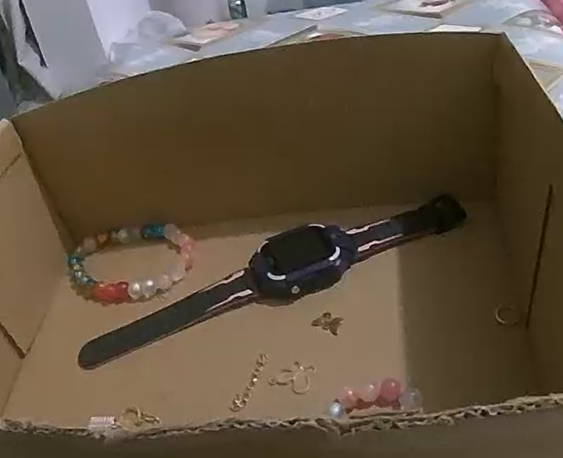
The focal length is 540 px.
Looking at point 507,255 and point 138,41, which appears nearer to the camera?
point 507,255

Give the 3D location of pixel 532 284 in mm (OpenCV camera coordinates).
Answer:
(113, 22, 225)

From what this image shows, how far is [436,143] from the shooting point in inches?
11.86

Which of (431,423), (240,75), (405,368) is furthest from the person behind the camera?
(240,75)

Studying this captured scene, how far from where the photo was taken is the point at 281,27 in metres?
0.672

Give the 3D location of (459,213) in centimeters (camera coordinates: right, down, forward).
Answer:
(10.3, -1.2, 30.5)

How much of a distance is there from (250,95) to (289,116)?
2.6 cm

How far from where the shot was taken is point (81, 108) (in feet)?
1.031

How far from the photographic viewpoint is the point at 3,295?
0.966ft

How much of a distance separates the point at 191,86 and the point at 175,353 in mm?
149

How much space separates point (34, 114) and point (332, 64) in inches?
7.31

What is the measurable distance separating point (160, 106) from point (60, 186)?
96 mm

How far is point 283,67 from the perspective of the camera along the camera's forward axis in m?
0.289

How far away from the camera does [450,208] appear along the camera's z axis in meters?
0.310

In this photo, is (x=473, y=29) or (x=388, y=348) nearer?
(x=388, y=348)

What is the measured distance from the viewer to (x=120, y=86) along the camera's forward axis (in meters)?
0.305

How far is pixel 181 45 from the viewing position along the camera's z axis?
70.2 cm

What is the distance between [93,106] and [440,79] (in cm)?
20.0

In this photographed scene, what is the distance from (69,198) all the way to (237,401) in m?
0.197

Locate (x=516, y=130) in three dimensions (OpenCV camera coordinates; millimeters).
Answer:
(111, -53, 244)

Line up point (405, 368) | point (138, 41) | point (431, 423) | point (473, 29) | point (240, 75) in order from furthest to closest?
point (138, 41) → point (473, 29) → point (240, 75) → point (405, 368) → point (431, 423)

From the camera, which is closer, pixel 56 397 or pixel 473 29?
pixel 56 397

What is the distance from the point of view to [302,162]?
12.73 inches
